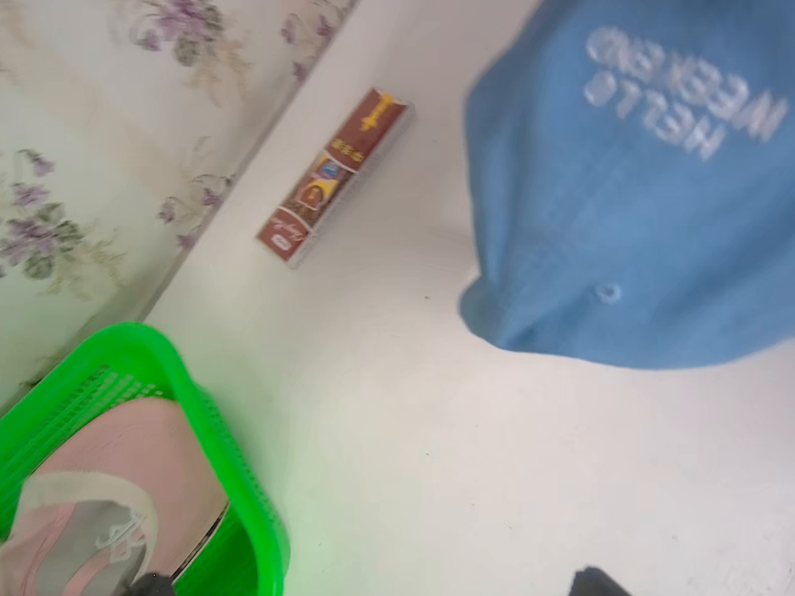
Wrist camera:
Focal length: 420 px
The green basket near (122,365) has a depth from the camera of 36 cm.
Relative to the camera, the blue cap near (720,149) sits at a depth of 9 cm.
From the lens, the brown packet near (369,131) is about 41 cm away.
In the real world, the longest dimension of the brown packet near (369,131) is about 18 cm.
